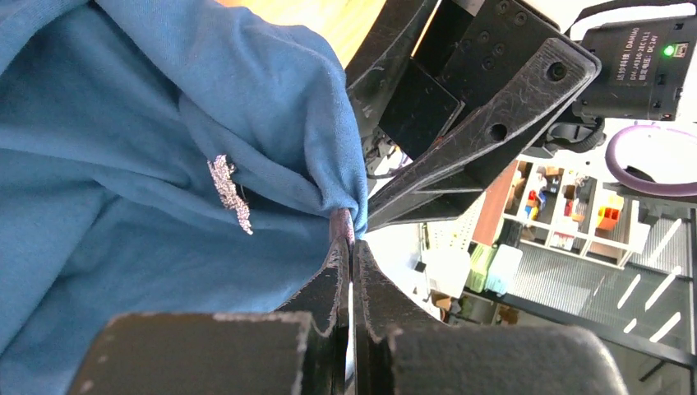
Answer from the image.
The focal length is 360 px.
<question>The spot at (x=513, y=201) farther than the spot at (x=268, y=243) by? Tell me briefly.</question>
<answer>Around 432.0 centimetres deeper.</answer>
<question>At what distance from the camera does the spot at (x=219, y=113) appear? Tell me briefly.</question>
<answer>Roughly 16.6 centimetres from the viewpoint.</answer>
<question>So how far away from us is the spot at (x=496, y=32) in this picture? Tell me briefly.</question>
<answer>16.5 centimetres from the camera.</answer>
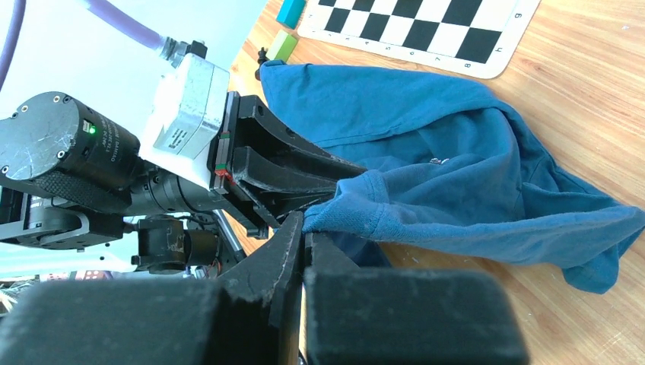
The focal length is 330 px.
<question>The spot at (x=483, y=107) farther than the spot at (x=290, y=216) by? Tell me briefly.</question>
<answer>Around 17.8 centimetres deeper.</answer>
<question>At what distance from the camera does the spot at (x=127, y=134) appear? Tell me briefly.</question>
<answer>Roughly 21.5 centimetres from the viewpoint.</answer>
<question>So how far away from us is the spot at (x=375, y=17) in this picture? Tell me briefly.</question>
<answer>45.1 centimetres from the camera.</answer>
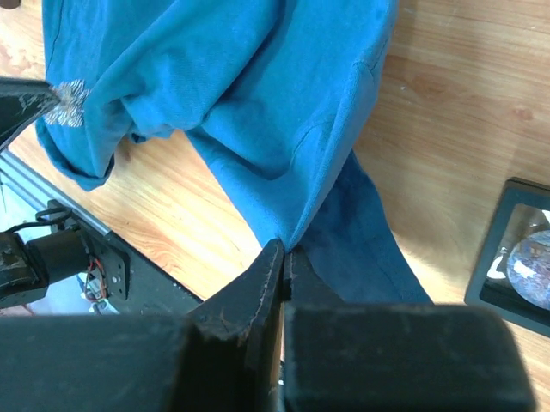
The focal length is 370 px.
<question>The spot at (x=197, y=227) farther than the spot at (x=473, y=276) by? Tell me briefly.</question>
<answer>Around 17.6 centimetres deeper.</answer>
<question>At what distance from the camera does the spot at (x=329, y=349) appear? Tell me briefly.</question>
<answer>Roughly 3.2 centimetres from the viewpoint.</answer>
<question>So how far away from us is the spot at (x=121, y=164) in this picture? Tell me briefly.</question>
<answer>42.7 centimetres from the camera.</answer>
